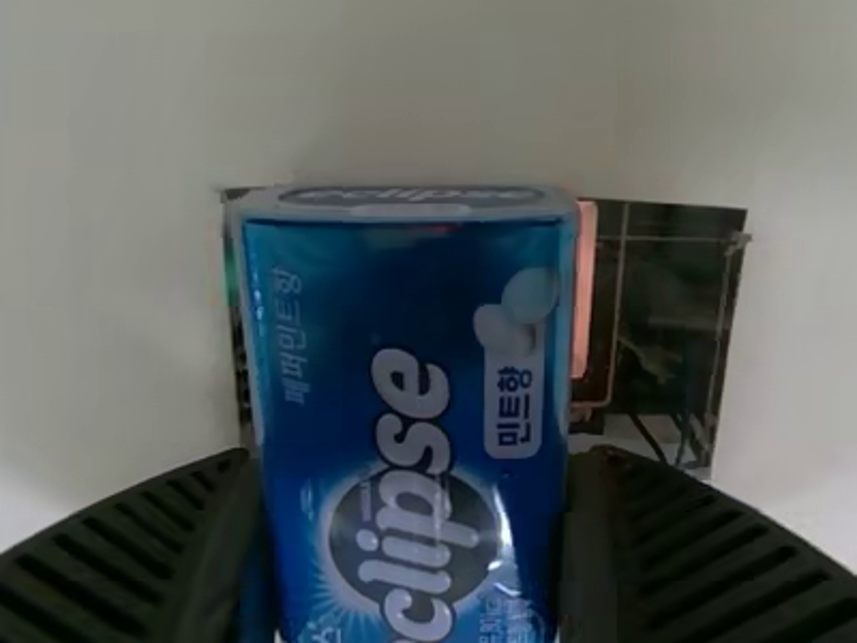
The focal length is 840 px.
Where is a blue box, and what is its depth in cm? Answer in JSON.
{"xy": [403, 290], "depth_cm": 9.4}
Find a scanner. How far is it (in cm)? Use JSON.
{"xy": [678, 322], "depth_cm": 11.5}
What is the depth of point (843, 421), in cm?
12.2
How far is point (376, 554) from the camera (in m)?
0.107
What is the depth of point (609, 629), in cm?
8.5
